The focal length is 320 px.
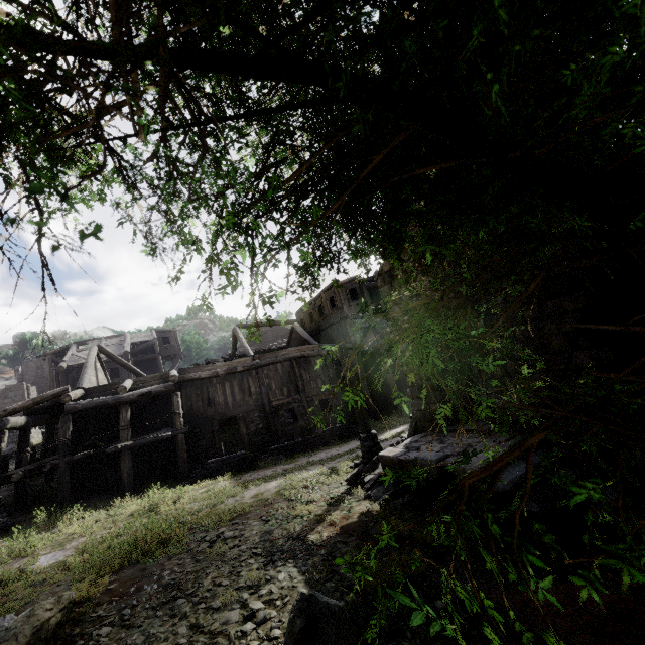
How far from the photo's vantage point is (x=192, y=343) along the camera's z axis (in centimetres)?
5359

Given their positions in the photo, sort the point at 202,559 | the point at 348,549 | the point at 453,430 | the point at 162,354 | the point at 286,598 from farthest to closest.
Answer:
the point at 162,354, the point at 453,430, the point at 202,559, the point at 348,549, the point at 286,598

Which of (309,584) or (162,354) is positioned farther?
(162,354)

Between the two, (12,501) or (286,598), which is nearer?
(286,598)

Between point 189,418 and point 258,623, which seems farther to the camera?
point 189,418

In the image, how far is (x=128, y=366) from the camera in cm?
2264

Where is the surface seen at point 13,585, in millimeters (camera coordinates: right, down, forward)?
(-6974, 5927, 7281)

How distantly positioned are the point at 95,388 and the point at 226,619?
15.7 metres

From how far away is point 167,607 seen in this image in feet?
18.8

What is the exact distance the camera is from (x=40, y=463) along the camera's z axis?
1359 cm

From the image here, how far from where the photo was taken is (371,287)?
2575 cm

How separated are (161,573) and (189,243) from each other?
26.6ft

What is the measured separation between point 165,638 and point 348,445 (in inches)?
444

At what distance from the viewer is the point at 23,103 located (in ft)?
1.78

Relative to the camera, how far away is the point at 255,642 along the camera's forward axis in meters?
4.59

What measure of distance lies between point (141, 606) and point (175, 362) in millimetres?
32300

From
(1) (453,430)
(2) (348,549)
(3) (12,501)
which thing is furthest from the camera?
(3) (12,501)

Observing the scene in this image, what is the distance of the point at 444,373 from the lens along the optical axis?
426 inches

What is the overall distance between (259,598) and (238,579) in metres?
0.85

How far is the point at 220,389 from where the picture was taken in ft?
62.8

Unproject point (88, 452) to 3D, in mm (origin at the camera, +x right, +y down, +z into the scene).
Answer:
(-9888, 5465, 13609)

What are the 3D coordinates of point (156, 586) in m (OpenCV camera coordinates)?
(-3.13, 4.98, 6.10)

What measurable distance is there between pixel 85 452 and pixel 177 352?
22.8m
